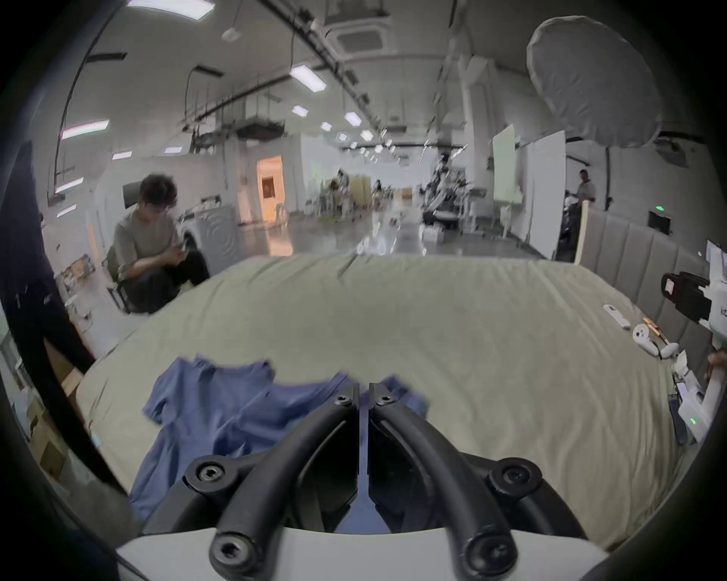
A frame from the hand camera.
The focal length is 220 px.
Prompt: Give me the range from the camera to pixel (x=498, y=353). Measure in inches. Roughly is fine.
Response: 14 inches

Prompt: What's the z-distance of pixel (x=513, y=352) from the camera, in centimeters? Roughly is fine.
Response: 36 centimeters

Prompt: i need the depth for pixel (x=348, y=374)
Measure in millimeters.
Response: 349 millimeters

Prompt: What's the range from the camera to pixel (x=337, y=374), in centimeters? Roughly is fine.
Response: 34 centimeters

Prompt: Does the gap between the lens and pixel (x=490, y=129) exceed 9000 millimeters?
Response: No

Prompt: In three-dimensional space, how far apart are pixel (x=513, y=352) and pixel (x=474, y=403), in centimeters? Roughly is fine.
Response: 16 centimeters

